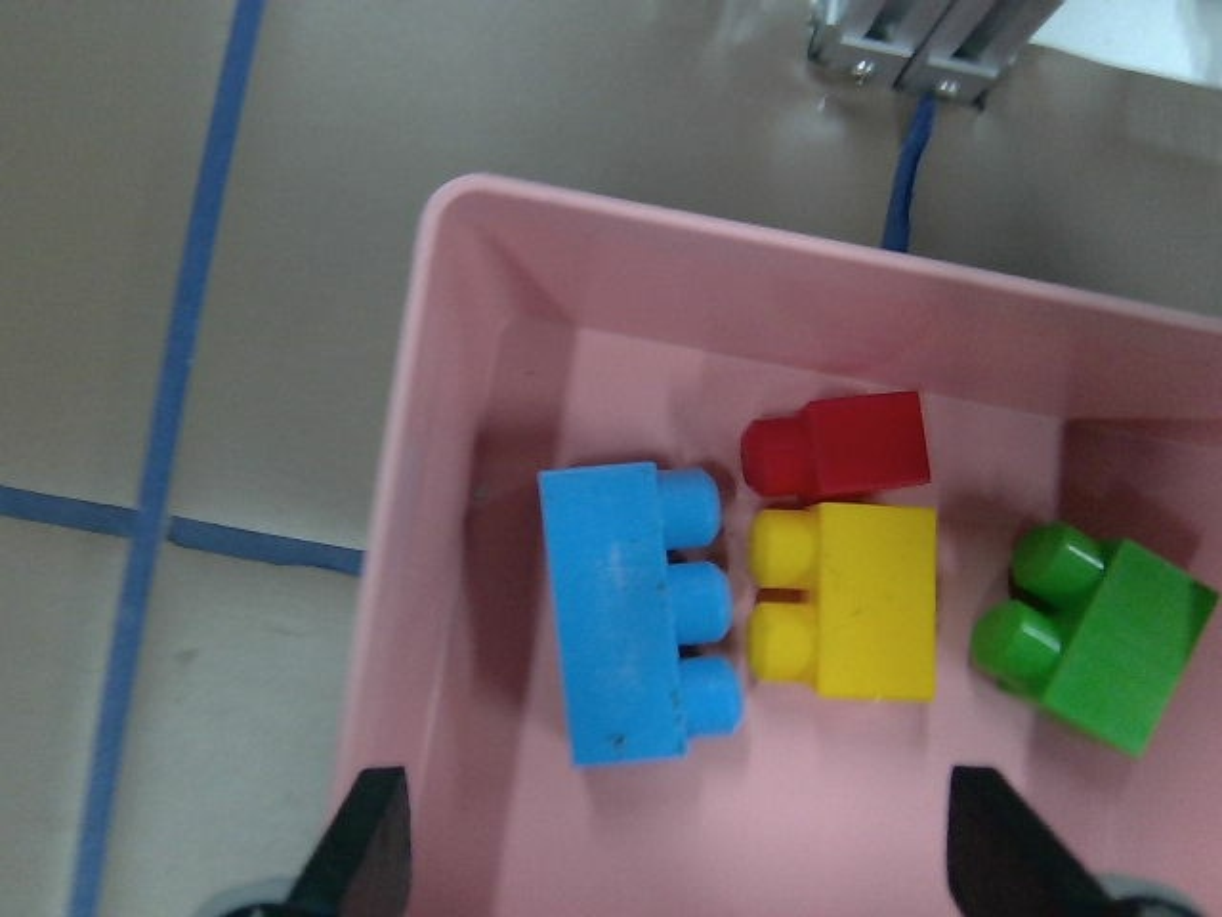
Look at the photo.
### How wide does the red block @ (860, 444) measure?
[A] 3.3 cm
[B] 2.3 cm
[A]

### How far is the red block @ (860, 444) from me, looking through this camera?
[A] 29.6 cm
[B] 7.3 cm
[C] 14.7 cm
[A]

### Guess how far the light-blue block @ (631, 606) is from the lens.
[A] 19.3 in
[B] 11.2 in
[B]

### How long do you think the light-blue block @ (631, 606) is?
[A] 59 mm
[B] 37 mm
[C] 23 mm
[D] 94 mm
[D]

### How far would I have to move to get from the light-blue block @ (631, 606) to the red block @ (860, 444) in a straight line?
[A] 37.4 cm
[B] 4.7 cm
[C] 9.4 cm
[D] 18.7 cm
[C]

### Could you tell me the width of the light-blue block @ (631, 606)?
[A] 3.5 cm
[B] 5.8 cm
[B]

